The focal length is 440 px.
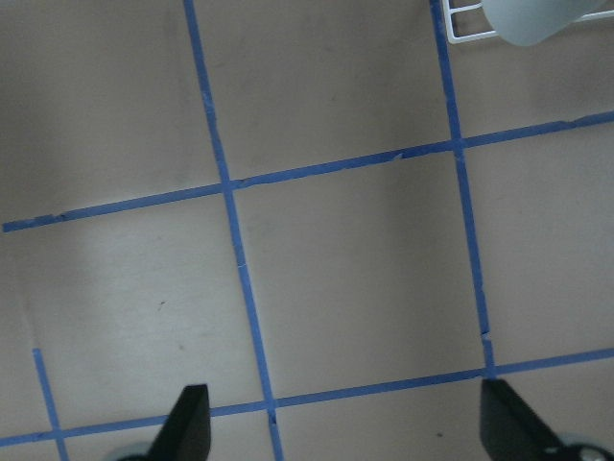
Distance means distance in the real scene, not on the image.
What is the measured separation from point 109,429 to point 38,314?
0.151 meters

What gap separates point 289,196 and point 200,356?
0.656 feet

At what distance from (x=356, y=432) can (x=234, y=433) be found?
0.440 feet

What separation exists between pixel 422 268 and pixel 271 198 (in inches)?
6.77

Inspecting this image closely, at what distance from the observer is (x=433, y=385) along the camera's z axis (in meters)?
0.473

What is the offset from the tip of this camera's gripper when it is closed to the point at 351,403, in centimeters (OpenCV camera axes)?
(3.1, 13.0, 32.0)

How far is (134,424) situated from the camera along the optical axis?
19.48 inches

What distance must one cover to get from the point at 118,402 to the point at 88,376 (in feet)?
0.143

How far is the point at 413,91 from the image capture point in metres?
0.439

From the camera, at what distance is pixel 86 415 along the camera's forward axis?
1.628 ft

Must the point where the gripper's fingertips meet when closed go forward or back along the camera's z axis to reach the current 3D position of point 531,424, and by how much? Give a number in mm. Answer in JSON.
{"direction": "back", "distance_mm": 45}

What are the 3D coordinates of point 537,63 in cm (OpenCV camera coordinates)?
(22.0, -16.0, 43.1)

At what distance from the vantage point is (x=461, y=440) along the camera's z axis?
1.569 ft

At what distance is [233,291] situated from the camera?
0.472 meters

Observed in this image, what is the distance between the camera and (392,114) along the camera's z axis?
1.454ft

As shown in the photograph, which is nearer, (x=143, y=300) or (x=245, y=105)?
(x=245, y=105)

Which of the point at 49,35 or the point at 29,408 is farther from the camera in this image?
the point at 29,408

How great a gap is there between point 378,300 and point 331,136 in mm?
176

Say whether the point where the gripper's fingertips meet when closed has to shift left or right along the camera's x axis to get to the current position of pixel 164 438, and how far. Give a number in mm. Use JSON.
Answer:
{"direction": "left", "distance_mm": 48}

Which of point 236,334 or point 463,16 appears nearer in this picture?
point 463,16

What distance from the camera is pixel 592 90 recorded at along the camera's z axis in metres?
0.431

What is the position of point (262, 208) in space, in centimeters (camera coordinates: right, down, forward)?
(-5.2, -1.9, 46.1)

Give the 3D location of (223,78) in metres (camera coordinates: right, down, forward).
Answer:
(-0.090, -0.150, 0.447)

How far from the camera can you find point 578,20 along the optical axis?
1.392 feet

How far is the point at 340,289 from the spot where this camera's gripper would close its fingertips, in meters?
0.307

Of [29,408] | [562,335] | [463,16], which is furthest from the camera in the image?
[29,408]

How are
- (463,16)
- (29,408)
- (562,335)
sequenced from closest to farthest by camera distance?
(463,16)
(562,335)
(29,408)
